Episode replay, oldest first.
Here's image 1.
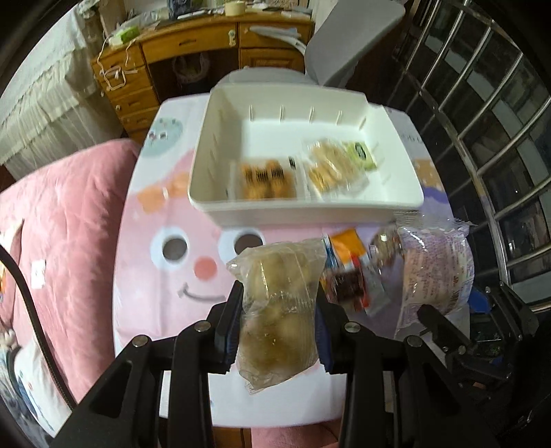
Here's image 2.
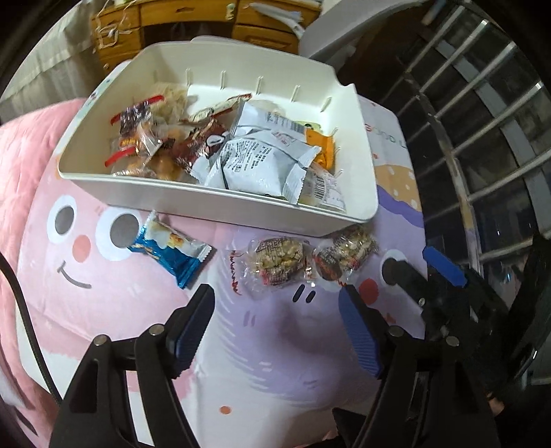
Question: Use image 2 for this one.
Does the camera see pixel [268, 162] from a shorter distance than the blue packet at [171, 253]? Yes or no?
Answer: yes

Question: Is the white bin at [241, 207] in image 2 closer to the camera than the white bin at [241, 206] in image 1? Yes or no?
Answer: yes

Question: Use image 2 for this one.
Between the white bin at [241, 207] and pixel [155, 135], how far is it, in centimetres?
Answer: about 12.1 centimeters

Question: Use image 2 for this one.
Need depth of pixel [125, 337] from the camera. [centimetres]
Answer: about 17.0 centimeters

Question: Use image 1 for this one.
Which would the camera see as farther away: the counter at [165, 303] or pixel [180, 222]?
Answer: pixel [180, 222]

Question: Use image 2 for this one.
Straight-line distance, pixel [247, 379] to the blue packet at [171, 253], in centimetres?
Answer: about 15.5 centimeters

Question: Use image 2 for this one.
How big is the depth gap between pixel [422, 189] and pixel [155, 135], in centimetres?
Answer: about 25.1 centimeters

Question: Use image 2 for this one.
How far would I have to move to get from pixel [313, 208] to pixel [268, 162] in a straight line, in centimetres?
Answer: about 5.1 centimeters

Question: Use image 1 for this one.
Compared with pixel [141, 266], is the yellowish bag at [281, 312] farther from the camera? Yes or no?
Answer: no

